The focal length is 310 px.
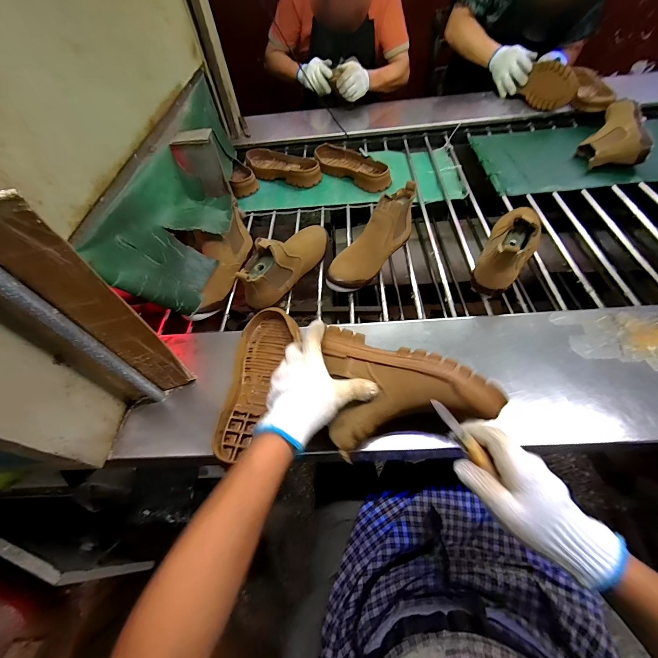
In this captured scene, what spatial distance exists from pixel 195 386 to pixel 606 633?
0.67 metres

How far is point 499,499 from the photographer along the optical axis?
0.32 m

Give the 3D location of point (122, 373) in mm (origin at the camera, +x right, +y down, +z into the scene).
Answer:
(-309, 67, 458)

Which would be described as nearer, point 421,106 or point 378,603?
point 378,603

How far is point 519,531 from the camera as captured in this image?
304mm

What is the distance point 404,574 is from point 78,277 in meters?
0.57

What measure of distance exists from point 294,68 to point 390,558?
1.62m

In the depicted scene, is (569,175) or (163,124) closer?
(163,124)

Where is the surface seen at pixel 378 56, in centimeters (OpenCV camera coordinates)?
(19.8, -109.8, 123.1)

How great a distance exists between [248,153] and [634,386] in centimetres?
116.6

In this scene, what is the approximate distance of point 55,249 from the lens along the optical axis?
30.5 centimetres

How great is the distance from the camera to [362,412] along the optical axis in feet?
1.38

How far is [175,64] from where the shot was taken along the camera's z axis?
0.75 meters

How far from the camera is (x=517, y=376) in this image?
1.654 feet

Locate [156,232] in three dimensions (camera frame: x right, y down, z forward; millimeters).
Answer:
(-338, -189, 600)

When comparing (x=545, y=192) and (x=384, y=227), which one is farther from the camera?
(x=545, y=192)

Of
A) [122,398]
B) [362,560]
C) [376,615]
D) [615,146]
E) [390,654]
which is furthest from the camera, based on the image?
[615,146]

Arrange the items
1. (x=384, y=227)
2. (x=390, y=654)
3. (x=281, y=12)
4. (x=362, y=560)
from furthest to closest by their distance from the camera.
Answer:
(x=281, y=12), (x=384, y=227), (x=362, y=560), (x=390, y=654)

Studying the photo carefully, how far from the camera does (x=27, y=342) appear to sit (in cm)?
37.4

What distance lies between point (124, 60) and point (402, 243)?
2.145 feet

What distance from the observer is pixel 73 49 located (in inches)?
18.66

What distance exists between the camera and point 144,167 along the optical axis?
619 mm

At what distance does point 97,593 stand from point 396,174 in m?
1.43
